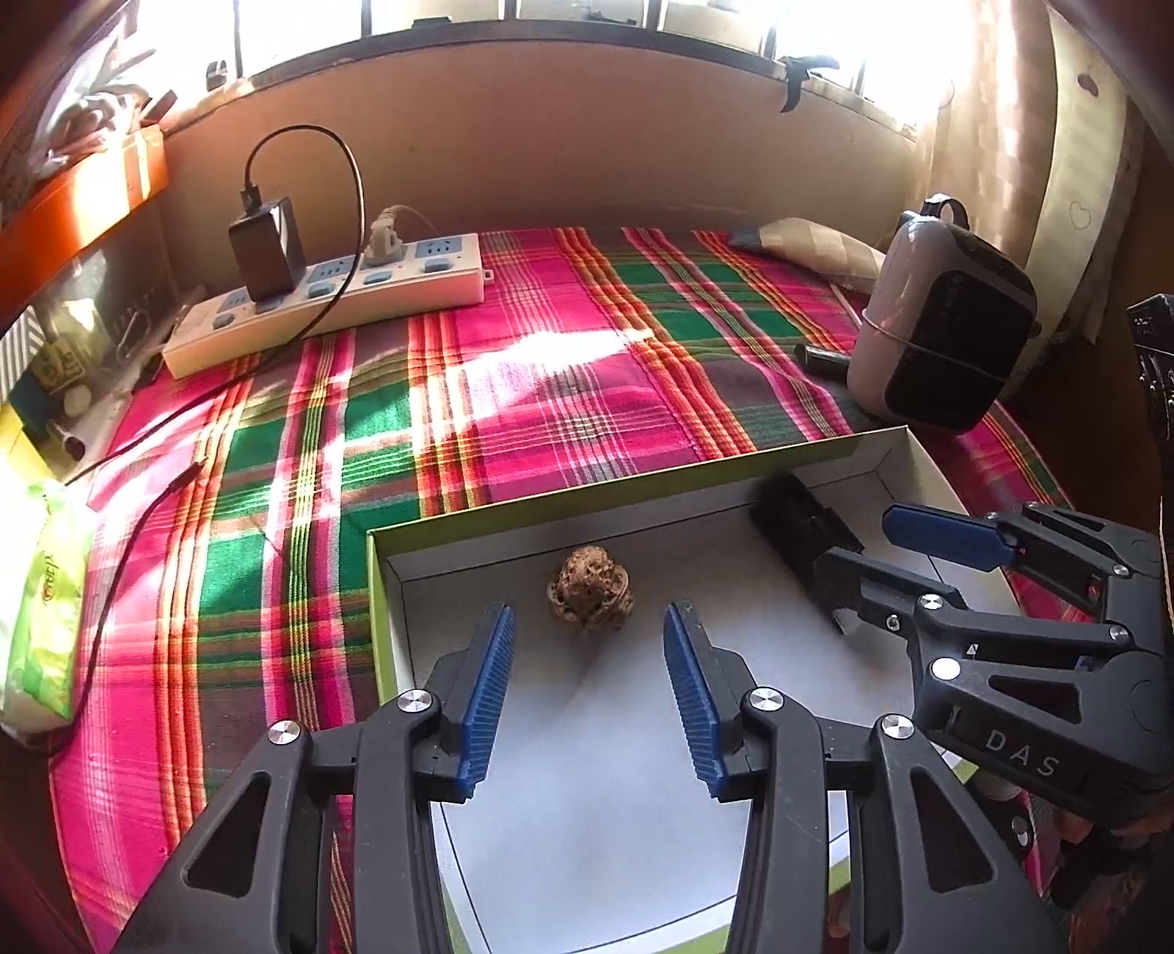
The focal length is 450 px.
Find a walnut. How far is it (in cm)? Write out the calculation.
Pixel: (588, 594)
Opposite edges: (560, 569), (627, 616)
Span in pixels = √((627 − 560)² + (616 − 569)²) = 82 px
Real span ≈ 2.5 cm
Depth = focal length × real span / span in pixels = 450 × 2.5 / 82 = 13.7 cm
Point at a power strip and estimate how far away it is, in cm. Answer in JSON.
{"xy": [438, 273], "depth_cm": 25.2}
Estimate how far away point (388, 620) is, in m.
0.126
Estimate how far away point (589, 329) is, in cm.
26.3
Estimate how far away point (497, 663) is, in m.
0.099
